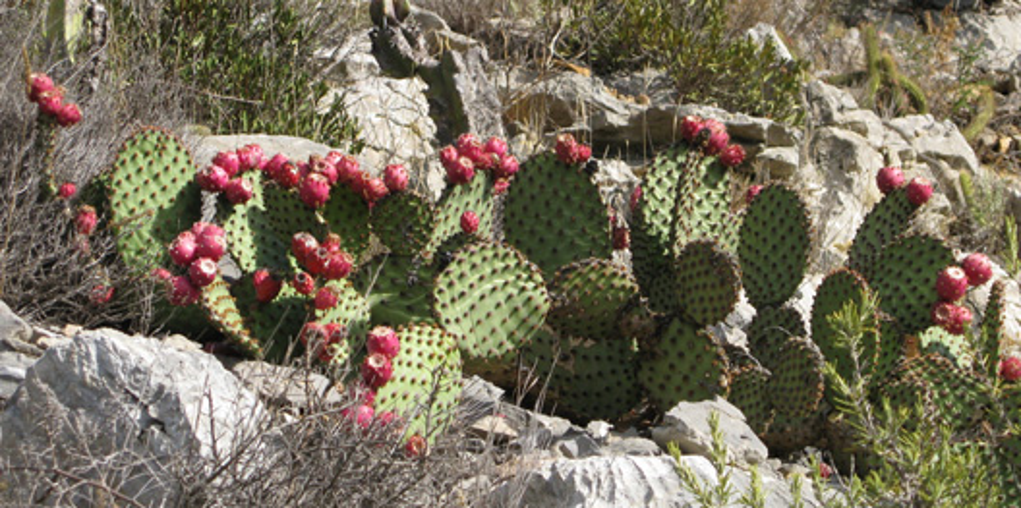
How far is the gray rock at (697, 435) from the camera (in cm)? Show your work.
Edges: (651, 429), (768, 449)
Real span ≈ 38.4 cm
Span in pixels = √((768 − 651)² + (449 − 429)²) = 119 px
Focal length ≈ 1130 px
Depth = focal length × real span / span in pixels = 1130 × 38.4 / 119 = 364.6 cm
